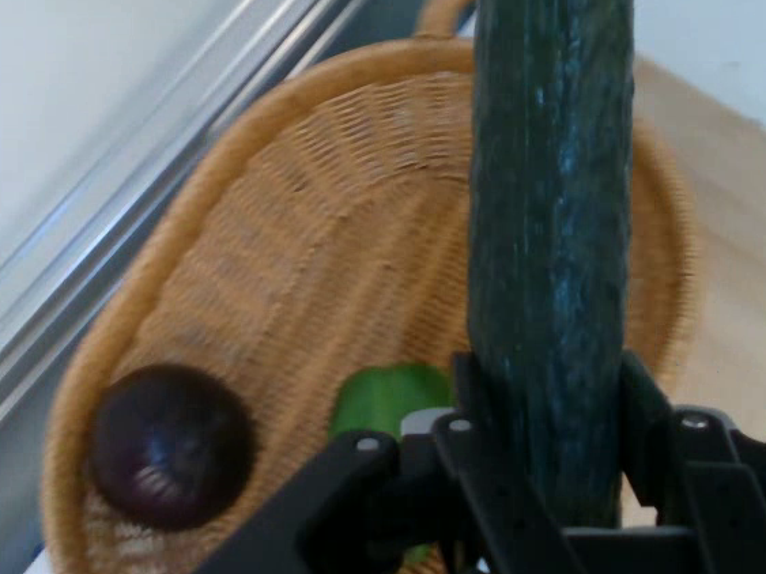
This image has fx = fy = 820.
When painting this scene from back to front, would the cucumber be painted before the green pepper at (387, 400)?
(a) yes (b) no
b

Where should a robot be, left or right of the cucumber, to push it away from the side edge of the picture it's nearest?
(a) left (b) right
b

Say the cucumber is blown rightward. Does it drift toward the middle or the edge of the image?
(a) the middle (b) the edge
b

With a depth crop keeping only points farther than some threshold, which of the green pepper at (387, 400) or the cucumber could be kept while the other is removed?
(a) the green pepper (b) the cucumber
a

